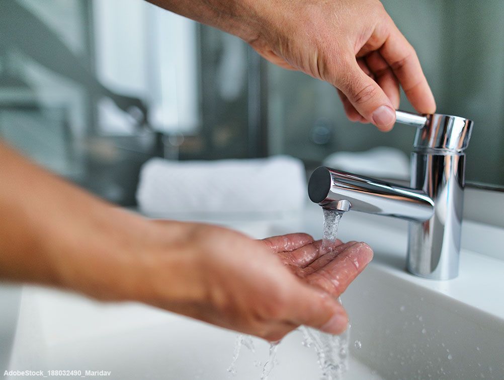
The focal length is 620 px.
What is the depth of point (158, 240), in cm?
38.8
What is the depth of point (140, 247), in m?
0.381
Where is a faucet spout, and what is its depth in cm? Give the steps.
Position in the image: (367, 196)
Edge pixels: (309, 182), (433, 209)
Apparent size = sqrt((433 - 309)^2 + (209 - 182)^2) = 127 px
Physical size: about 10.0 cm
Distance from the camera = focal length * physical size / apparent size = 620 * 10.0 / 127 = 48.8 cm
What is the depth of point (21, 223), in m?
0.365
